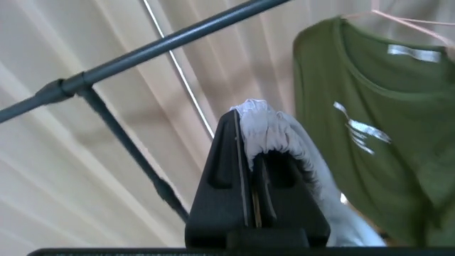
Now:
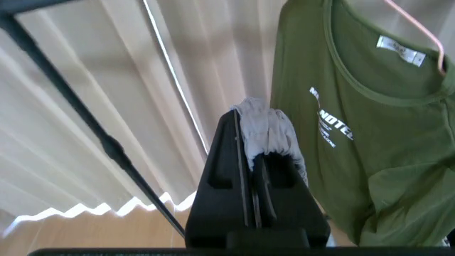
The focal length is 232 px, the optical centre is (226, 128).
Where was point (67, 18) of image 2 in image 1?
[111, 84]
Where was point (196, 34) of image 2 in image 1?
[220, 77]
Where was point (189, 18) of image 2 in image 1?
[212, 66]
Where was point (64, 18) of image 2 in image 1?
[108, 84]
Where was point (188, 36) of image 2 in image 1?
[212, 80]
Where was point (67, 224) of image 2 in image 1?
out of view
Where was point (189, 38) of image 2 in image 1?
[214, 81]
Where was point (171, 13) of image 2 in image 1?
[197, 64]
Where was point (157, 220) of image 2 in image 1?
out of view
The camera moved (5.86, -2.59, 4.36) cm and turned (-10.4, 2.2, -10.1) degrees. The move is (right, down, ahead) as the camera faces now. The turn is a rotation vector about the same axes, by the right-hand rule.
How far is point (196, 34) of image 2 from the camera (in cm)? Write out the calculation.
Same point in image 1: (220, 77)
Lens distortion: small
With the camera's turn undone = (220, 77) rotated by (10.4, -2.2, 10.1) degrees = (224, 30)
Parallax in x = 224 - 196 = 28 px
Pixels from centre = 224 - 226 = -2 px
Depth = (focal length * move right - pixels from centre * move ahead) / parallax = (232 * 5.86 - (-2) * 4.36) / 28 = (1359.52 - (-8.72)) / 28 = 1368.24 / 28 = 48.9 cm
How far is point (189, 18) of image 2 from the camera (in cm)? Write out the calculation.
Same point in image 1: (212, 66)
Lens distortion: small
With the camera's turn undone = (212, 66) rotated by (10.4, -2.2, 10.1) degrees = (218, 16)
Parallax in x = 218 - 189 = 29 px
Pixels from centre = 218 - 226 = -8 px
Depth = (focal length * move right - pixels from centre * move ahead) / parallax = (232 * 5.86 - (-8) * 4.36) / 29 = (1359.52 - (-34.88)) / 29 = 1394.4 / 29 = 48.1 cm
